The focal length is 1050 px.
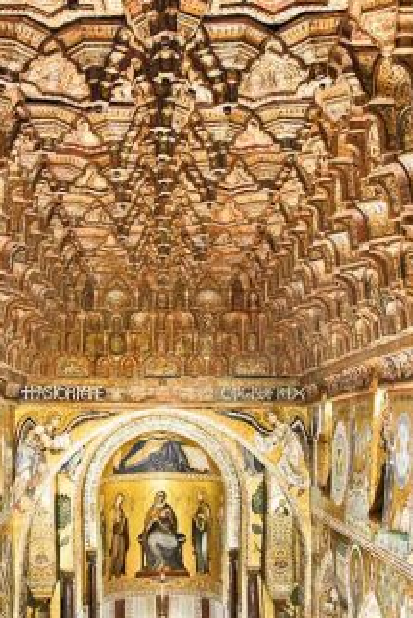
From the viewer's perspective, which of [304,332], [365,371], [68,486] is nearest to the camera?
[365,371]

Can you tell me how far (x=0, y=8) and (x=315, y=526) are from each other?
50.6 feet

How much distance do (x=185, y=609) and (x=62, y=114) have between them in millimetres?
20486

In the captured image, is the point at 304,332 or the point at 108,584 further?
the point at 108,584

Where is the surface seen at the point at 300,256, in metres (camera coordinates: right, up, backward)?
(1.24, 0.69, -13.99)

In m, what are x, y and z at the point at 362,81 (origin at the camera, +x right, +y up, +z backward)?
(1.18, 1.73, -8.13)

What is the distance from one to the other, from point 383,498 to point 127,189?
545 centimetres

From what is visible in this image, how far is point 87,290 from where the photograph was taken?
19.1 m

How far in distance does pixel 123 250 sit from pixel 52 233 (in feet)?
6.61

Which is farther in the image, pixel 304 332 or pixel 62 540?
pixel 62 540

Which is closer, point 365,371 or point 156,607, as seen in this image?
point 365,371

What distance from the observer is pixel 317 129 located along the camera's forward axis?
32.5ft

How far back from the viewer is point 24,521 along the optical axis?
67.8ft

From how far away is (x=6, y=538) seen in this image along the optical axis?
1942 centimetres

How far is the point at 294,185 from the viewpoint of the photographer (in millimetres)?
11744

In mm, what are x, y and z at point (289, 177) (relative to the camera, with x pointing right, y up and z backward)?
(887, 1416, -11437)

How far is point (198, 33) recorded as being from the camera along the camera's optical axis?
7919 millimetres

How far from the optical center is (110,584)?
2740 centimetres

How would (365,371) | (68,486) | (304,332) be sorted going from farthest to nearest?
1. (68,486)
2. (304,332)
3. (365,371)

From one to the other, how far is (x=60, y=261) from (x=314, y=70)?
7.86m

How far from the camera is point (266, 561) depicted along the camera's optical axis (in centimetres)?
2420

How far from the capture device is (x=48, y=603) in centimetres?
2422

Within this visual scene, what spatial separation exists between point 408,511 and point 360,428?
3.98 m
